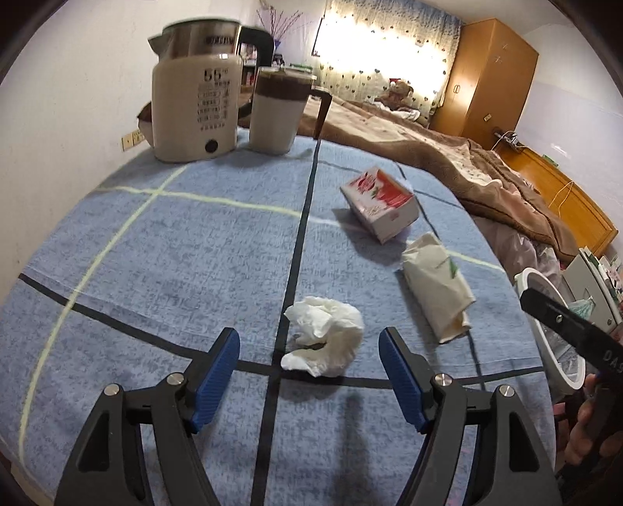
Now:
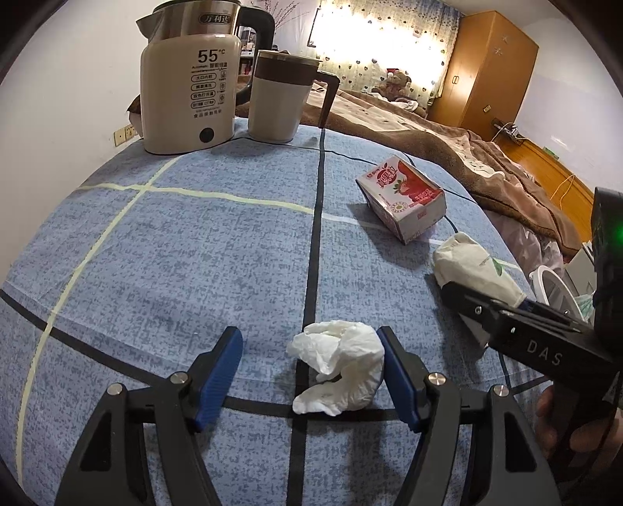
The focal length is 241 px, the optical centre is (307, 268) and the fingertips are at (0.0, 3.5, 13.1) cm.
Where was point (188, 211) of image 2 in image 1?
[194, 212]
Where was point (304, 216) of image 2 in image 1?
[292, 219]
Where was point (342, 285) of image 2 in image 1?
[319, 275]
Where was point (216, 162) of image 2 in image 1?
[219, 171]
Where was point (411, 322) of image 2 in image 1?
[379, 308]
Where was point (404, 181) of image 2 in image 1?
[381, 188]
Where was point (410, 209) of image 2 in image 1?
[383, 212]
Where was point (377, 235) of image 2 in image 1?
[355, 235]
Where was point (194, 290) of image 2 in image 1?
[198, 275]
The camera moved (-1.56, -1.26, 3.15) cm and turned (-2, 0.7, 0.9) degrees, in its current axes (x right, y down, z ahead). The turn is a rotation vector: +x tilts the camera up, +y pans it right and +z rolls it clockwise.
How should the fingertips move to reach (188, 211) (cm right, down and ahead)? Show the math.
Match in image 1: (194, 212)
Lens distortion: too large to triangulate
Depth by eye ~ 17.2 cm
Right of the camera ~ -9.6 cm
Down from the camera ~ -4.6 cm
From the fingertips = (right, down, depth) - fingertips = (-9.6, -4.6, 17.2) - (0.0, 3.5, 13.1) = (-9.6, -8.1, 4.1) cm
If I closed now, would that point be between the fingertips? no
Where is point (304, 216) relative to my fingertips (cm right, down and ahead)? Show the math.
Match in image 1: (292, 219)
Lens distortion: small
Without the rotation = (292, 219) rotated by (2, -0.7, -0.9) degrees = (288, 210)
Shift in x = 288 - 304 = -16 px
Pixels from centre = 288 - 307 = -19 px
Depth = (focal length * move right - pixels from centre * move ahead) / shift = (241 * (-1.56) - (-19) * 3.15) / (-16) = (-375.96 - (-59.85)) / (-16) = -316.11 / (-16) = 19.8 cm
Right of the camera = (x - centre x) * depth / focal length = (304 - 307) * 19.8 / 241 = -0.2 cm
Down from the camera = (y - centre y) * depth / focal length = (216 - 268) * 19.8 / 241 = -4.3 cm
From the fingertips = (right, down, depth) - fingertips = (-0.2, -4.3, 19.8) - (0.0, 3.5, 13.1) = (-0.2, -7.8, 6.7) cm
If I closed now, would that point be between the fingertips? no
